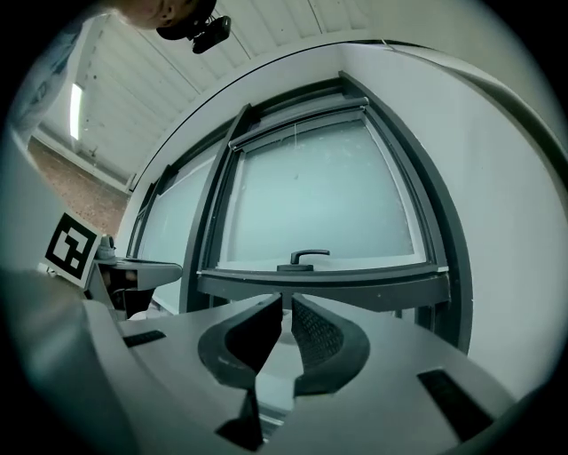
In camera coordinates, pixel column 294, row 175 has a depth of 57.6cm.
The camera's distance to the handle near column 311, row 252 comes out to 39.8cm.
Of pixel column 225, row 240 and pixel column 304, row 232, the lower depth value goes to pixel column 304, row 232.
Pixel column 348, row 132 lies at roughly 54.7cm from the camera.
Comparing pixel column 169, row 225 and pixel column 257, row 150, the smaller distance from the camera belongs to pixel column 257, row 150.
